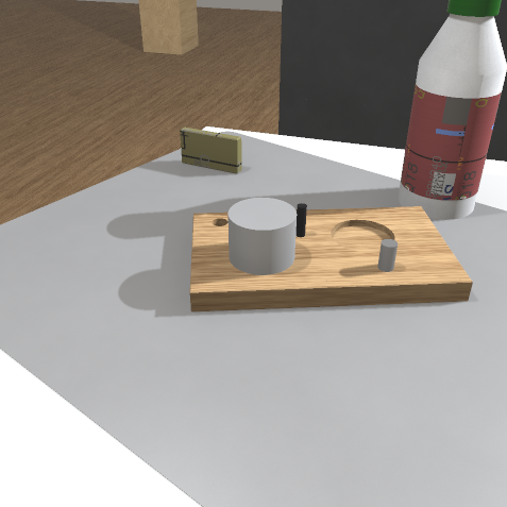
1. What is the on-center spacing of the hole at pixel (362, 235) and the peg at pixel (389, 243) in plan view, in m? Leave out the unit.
0.037
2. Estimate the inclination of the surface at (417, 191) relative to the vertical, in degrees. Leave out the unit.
1
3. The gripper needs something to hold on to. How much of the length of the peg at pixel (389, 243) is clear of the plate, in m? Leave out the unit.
0.016
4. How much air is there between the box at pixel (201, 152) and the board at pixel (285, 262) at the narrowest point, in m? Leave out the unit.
0.088
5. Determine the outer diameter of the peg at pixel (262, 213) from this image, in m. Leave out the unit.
0.038
